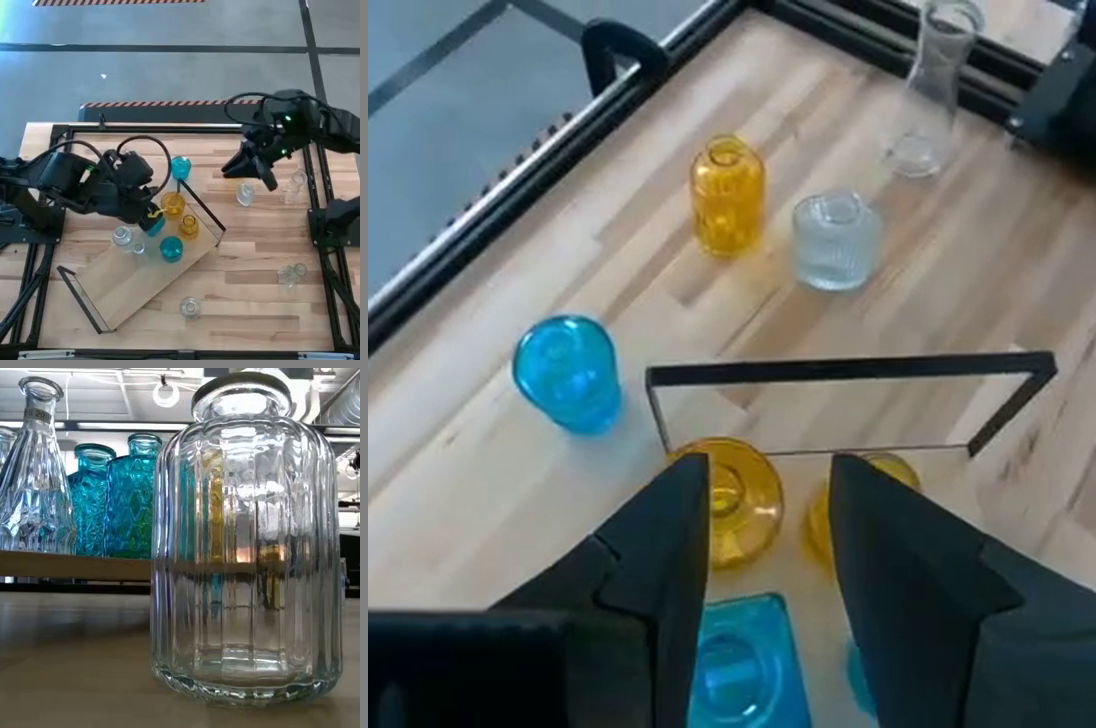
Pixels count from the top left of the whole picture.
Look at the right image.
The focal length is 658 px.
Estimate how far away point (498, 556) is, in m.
0.464
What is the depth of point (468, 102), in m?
1.871
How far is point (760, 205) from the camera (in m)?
0.531
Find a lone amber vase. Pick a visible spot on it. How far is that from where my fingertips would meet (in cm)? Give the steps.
Where the fingertips would meet: at (778, 484), depth: about 11.0 cm
Lone amber vase: at (725, 193), depth: about 50.2 cm
Forward = object depth - fingertip depth = 50.2 - 11.0 = 39.2 cm
Right of the fingertips: about -0.5 cm
Down from the fingertips: about -15.5 cm
Distance = sqrt(forward^2 + right^2 + down^2) = sqrt(39.2^2 + (-0.5)^2 + (-15.5)^2) = 42.2 cm
